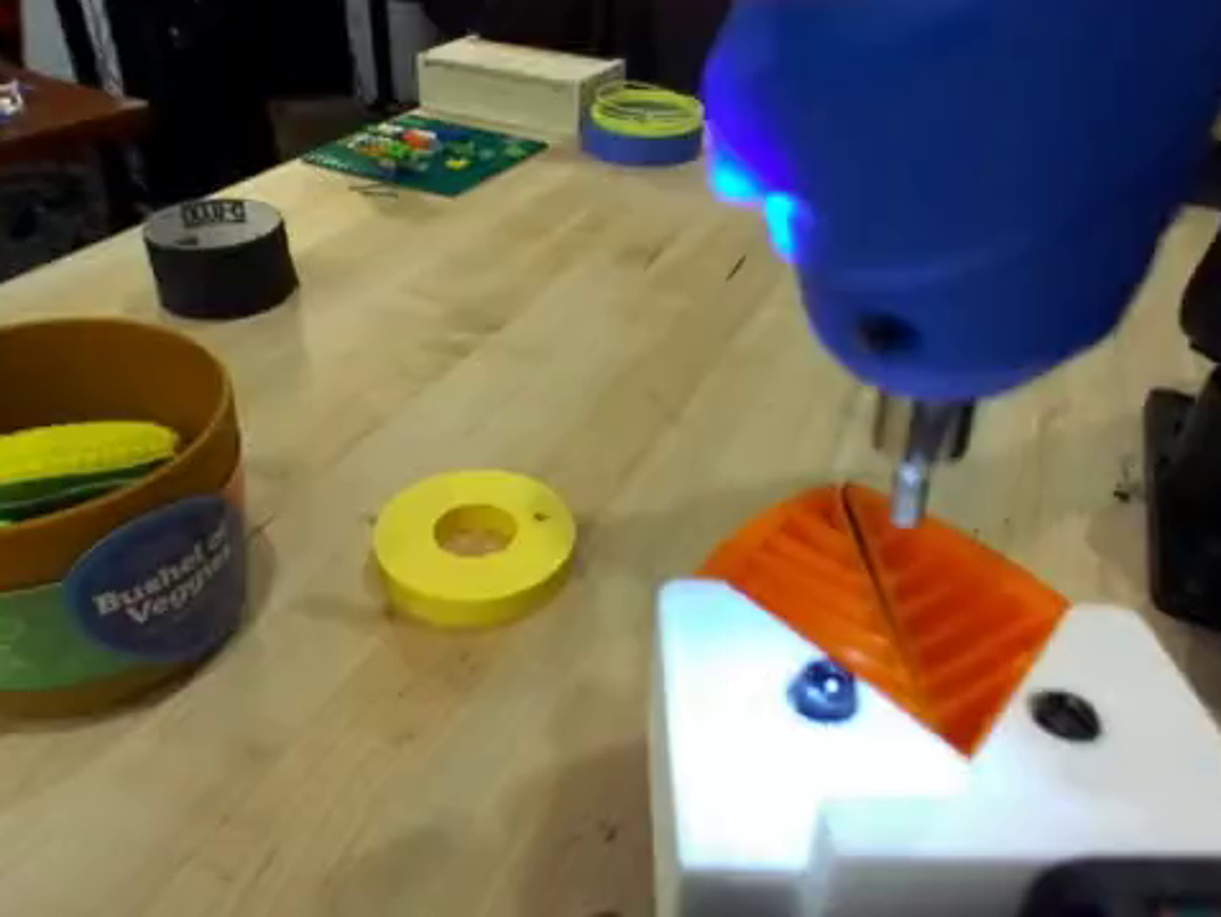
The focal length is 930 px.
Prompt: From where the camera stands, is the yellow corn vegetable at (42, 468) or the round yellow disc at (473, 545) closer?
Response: The yellow corn vegetable

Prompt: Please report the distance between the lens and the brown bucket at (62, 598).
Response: 297 mm

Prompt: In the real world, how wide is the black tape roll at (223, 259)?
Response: 83 mm

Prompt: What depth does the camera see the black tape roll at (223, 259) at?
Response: 568 mm

